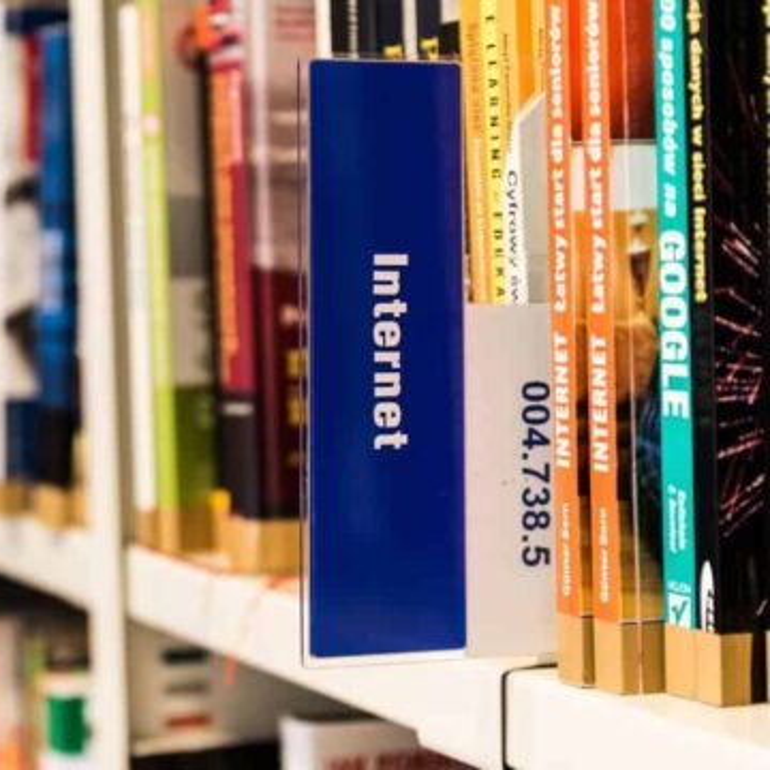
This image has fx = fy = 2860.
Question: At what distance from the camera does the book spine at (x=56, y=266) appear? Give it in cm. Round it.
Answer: around 143 cm

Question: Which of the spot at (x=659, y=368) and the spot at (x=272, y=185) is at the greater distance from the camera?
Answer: the spot at (x=272, y=185)

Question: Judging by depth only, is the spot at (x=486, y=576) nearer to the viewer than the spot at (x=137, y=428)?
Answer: yep

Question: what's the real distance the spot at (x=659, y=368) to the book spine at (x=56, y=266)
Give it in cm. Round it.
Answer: around 49 cm

